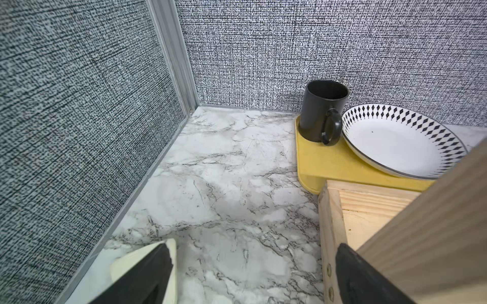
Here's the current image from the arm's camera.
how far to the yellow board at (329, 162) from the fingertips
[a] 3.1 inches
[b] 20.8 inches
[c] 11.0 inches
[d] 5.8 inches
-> c
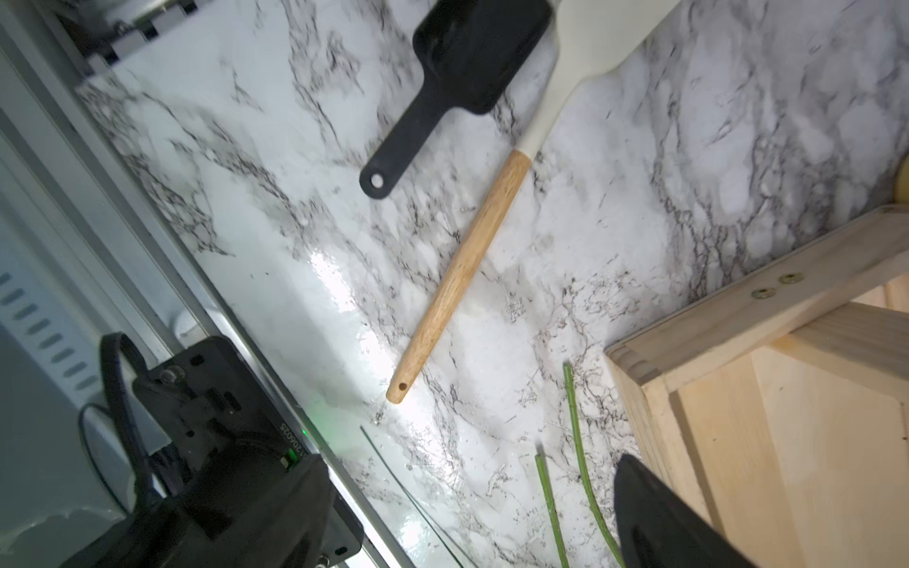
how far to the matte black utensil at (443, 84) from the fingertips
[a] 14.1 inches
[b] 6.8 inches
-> b
